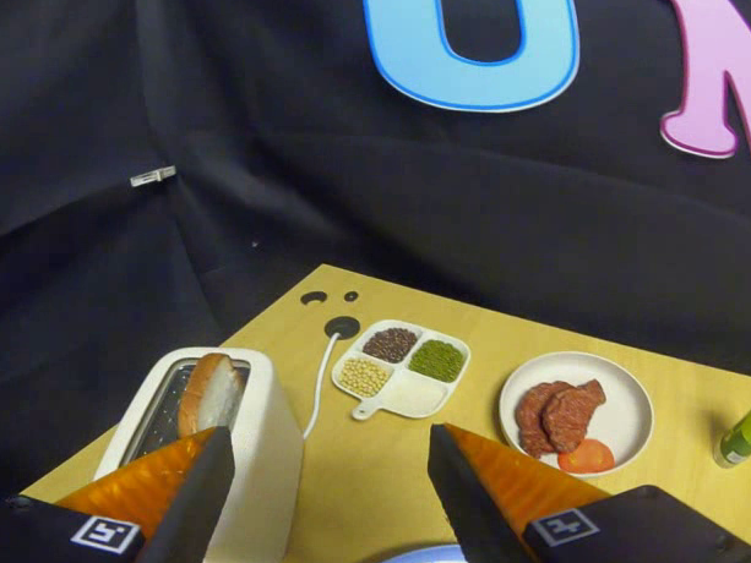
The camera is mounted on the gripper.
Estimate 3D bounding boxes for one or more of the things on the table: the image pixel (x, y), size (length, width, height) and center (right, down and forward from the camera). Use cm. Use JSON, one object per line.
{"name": "white divided dish", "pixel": [407, 393], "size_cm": [16.3, 10.8, 1.7], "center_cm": [3.4, 14.4, 49.0]}

